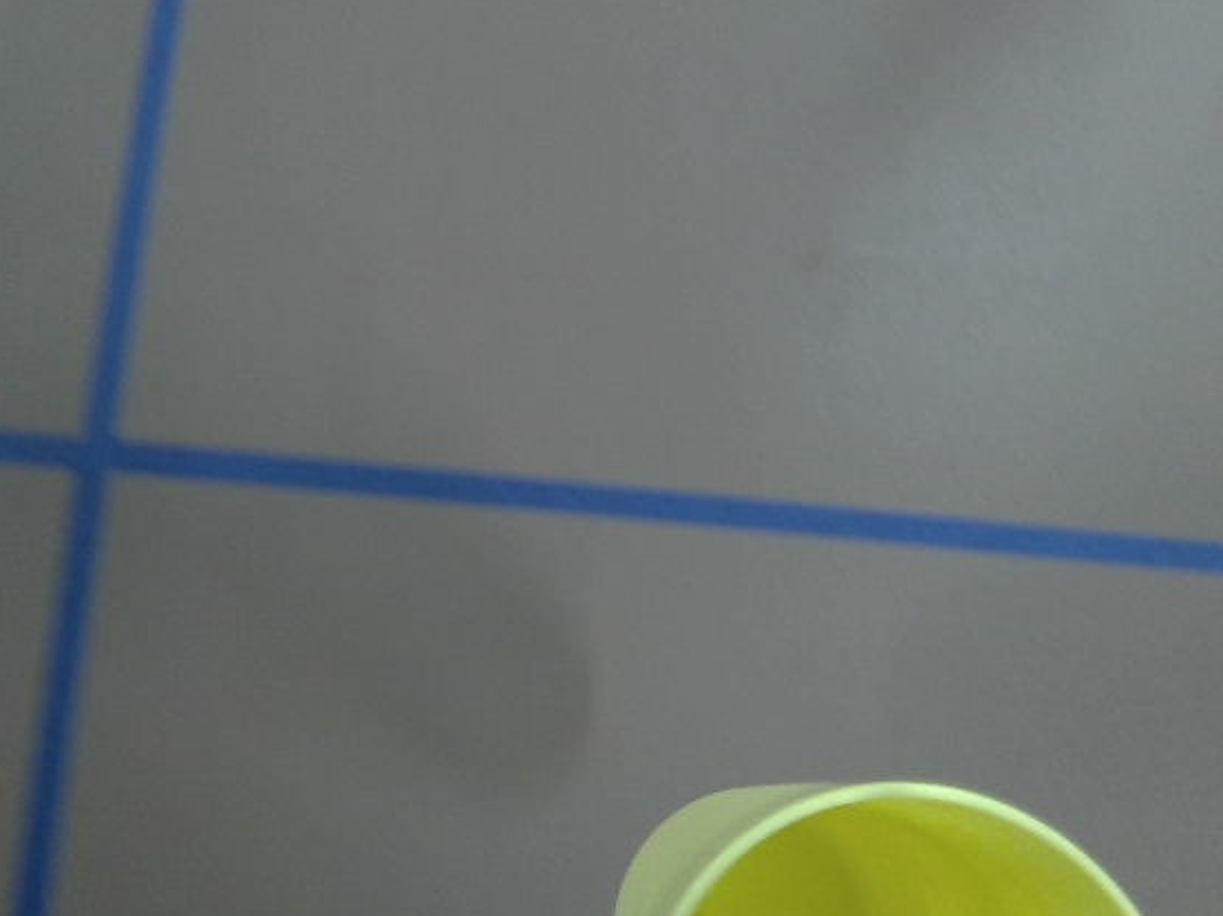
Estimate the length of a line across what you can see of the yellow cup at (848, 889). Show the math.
Actual span ≈ 8.9 cm
Edges: (623, 889), (1118, 889)
Apparent span = 1118 - 623 = 495 px
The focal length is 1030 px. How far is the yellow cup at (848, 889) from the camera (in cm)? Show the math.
Depth = focal length * actual span / apparent span = 1030 * 8.9 / 495 = 18.5 cm
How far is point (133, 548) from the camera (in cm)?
31.9
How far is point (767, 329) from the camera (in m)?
0.353
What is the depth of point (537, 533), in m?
0.330
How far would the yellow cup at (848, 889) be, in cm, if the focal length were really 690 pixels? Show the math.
Depth = focal length * actual span / apparent span = 690 * 8.9 / 495 = 12.4 cm
